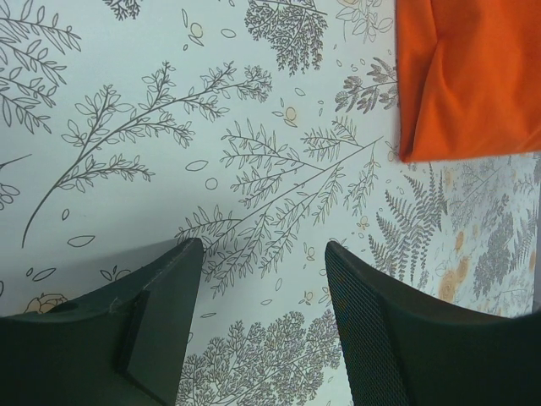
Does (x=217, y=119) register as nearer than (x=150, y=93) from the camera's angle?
No

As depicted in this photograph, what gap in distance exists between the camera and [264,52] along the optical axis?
6.53 inches

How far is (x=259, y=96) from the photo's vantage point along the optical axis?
16.7 centimetres

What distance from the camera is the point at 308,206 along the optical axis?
198 mm

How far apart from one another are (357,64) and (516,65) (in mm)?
131

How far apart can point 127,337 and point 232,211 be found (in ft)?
0.317

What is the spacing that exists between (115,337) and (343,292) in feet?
0.243

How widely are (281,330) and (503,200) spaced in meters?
0.403

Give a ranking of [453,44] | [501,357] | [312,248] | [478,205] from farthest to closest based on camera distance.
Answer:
[478,205], [453,44], [312,248], [501,357]

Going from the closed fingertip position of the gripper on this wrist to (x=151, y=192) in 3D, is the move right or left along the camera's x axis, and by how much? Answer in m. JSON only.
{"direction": "left", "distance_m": 0.045}

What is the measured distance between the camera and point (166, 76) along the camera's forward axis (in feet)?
0.447

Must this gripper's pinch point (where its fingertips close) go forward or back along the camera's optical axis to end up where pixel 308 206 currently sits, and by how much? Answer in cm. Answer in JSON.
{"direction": "forward", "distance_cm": 4.9}

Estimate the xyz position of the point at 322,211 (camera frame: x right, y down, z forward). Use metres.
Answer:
(0.036, 0.004, 0.207)

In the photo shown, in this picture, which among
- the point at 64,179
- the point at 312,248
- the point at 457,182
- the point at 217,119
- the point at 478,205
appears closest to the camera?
the point at 64,179

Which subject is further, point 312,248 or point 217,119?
point 312,248

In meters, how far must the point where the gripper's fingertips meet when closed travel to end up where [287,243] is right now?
0.044

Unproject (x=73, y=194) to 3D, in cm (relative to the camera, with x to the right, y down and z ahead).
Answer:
(-6.9, -0.4, 11.9)

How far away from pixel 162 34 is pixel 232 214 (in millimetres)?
84

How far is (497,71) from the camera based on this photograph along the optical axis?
0.237 meters

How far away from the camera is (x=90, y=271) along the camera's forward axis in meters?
0.125

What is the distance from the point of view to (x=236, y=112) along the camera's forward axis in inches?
6.27

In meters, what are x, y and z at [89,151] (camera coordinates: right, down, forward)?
(-0.064, -0.020, 0.121)

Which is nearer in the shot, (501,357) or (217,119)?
(501,357)

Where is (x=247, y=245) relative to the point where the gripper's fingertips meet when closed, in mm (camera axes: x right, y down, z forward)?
(-7, 3, 23)

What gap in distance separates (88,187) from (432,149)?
0.760 ft

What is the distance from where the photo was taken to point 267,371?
0.627 ft

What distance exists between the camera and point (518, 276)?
0.530m
